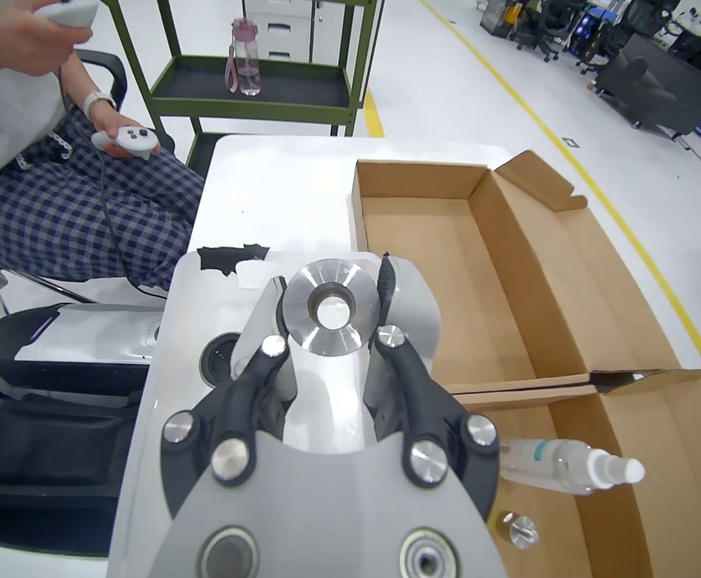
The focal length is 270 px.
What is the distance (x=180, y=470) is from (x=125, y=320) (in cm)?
64.1

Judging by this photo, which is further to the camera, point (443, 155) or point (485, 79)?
point (485, 79)

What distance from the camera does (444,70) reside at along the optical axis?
2226 millimetres

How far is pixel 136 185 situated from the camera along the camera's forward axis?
0.482m

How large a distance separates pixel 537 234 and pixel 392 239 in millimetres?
204

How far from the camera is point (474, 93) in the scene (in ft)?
6.779

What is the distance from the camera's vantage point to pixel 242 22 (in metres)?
0.735

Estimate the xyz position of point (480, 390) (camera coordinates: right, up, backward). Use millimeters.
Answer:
(118, -93, -245)

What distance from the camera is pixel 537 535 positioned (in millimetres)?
208

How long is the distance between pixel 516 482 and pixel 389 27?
12.766ft

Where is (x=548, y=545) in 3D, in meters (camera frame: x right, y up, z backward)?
(0.196, -0.254, -0.244)

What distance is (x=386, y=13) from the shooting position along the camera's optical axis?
9.521 feet

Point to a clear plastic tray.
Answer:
(163, 350)

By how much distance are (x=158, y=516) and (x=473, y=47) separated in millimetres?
4036

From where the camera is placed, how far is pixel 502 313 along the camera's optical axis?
0.359m

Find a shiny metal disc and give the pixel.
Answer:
(331, 314)

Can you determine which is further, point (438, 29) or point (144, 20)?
point (438, 29)

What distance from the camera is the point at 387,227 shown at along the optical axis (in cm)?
40.7

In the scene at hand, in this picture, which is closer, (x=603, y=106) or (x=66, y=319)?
(x=66, y=319)
